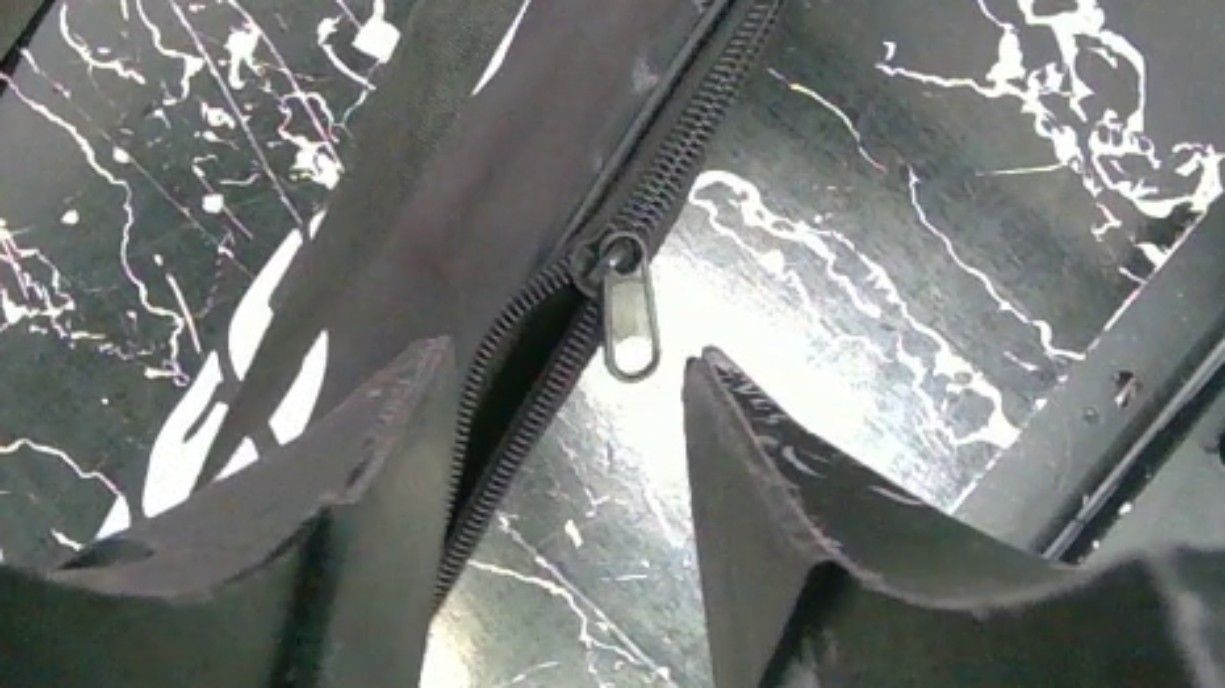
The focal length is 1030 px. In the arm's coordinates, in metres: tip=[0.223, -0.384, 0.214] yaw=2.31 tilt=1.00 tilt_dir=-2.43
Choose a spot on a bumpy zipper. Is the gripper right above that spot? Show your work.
Bumpy zipper: at (608, 269)
Spot straight below the gripper: (561, 366)
Offset right in the image ~ 0.007 m
Offset up in the image ~ 0.015 m
Image right, in the arm's axes = (cos(yaw), sin(yaw)) = (cos(2.31), sin(2.31)) = (-0.674, 0.739)
Image up, in the arm's axes = (-sin(yaw), cos(yaw)) = (-0.739, -0.674)
Move = offset right * image right + offset up * image up = 0.007 * (-0.674, 0.739) + 0.015 * (-0.739, -0.674) = (-0.016, -0.005) m
New position = tip + move = (0.223, -0.384) + (-0.016, -0.005) = (0.207, -0.389) m
Length of the move = sqrt((-0.016)**2 + (-0.005)**2) = 0.017 m
Lined up (within 0.02 m)? 0.017 < 0.02, so yes
